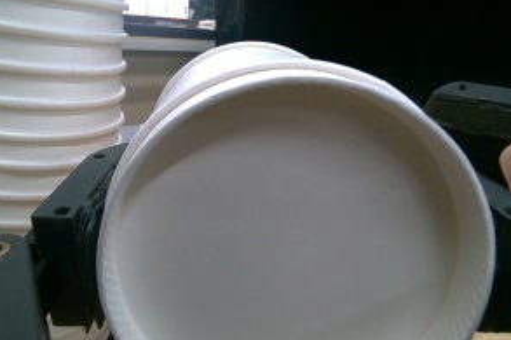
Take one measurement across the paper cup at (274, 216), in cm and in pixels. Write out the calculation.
Actual span: about 7.1 cm
Edge pixels: (105, 216), (489, 218)
Span in pixels = sqrt((489 - 105)^2 + (218 - 216)^2) = 384 px
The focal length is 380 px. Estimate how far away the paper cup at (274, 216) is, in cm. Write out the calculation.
Depth = focal length * actual span / span in pixels = 380 * 7.1 / 384 = 7.0 cm
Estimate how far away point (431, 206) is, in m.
0.073
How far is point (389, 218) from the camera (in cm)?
7.4
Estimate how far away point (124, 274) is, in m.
0.075
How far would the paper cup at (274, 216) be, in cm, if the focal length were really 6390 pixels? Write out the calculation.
Depth = focal length * actual span / span in pixels = 6390 * 7.1 / 384 = 118.1 cm
